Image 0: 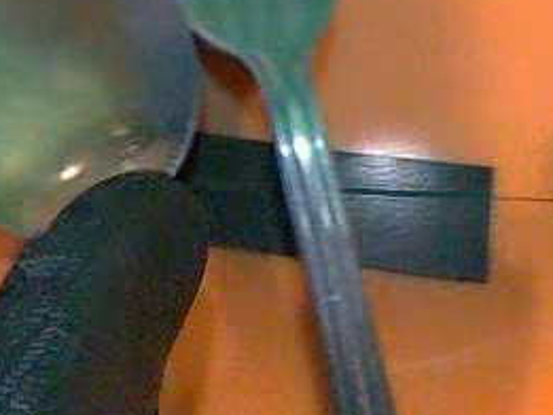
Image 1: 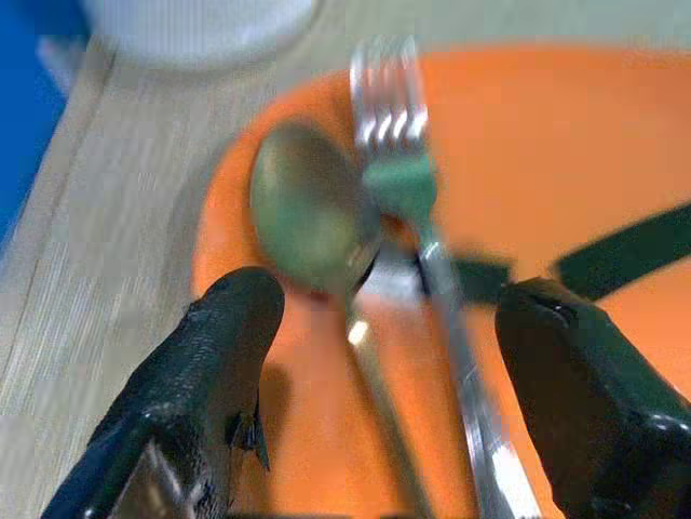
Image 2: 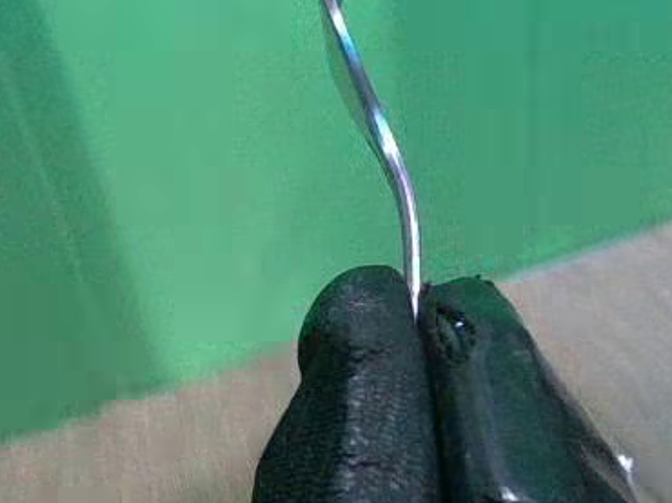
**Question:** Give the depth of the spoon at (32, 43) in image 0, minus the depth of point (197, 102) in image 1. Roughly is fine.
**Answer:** -70 millimeters

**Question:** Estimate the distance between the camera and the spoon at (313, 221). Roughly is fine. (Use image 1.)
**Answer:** 145 millimeters

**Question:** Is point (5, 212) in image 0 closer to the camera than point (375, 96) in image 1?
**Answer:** Yes

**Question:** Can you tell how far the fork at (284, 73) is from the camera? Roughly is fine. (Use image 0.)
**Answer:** 131 millimeters

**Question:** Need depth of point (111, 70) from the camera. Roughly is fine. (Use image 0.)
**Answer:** 127 millimeters

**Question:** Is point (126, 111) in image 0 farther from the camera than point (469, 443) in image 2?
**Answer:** Yes

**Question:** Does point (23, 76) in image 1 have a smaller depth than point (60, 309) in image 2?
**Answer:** Yes

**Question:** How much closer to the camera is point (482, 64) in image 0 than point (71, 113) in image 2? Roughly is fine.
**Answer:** 103 millimeters

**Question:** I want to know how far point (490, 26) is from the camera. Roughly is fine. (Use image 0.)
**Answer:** 139 millimeters

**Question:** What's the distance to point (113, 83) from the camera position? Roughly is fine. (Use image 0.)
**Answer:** 127 millimeters

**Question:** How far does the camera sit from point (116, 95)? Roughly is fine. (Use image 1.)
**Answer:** 202 millimeters

